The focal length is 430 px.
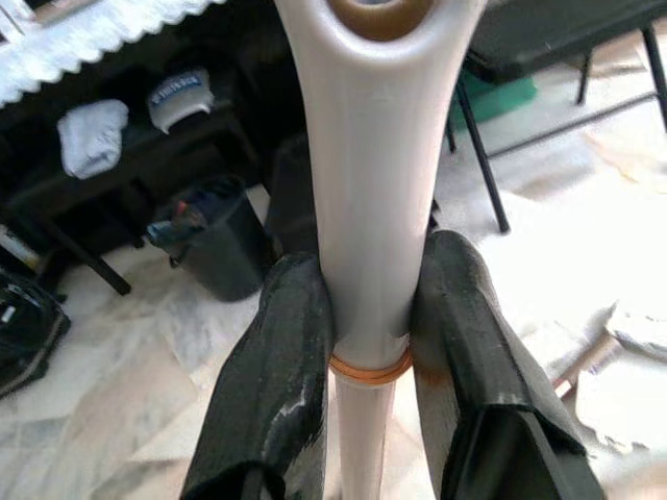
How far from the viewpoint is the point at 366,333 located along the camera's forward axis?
0.295 ft

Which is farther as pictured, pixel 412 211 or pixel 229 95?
pixel 229 95

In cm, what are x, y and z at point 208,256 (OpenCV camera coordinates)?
(-30.6, 1.8, 100.1)

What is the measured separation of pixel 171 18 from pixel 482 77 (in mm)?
681

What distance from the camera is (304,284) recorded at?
0.266 feet

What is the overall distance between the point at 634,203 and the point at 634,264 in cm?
16.7

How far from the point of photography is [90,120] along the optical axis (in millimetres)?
1047

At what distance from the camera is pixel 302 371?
62 mm

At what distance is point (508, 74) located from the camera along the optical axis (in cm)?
76.6

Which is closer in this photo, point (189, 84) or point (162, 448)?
point (162, 448)

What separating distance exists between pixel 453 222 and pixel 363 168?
101.2 centimetres

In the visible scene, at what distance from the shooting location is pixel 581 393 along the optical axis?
0.663 m

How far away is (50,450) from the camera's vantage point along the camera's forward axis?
991 millimetres

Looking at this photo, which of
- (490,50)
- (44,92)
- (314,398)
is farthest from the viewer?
(44,92)

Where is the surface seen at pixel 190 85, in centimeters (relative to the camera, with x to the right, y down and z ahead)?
(-36.6, -40.8, 104.0)

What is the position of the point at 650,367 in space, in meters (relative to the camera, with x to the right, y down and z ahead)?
(0.510, 0.192, 0.674)

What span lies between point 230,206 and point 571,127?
0.791 m

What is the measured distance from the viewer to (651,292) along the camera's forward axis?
0.756 m

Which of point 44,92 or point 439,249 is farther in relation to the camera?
point 44,92

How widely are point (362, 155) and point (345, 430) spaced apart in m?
0.086

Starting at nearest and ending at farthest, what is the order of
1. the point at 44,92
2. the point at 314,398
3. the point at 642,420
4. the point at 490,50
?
the point at 314,398 < the point at 642,420 < the point at 490,50 < the point at 44,92

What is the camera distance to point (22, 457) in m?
1.005
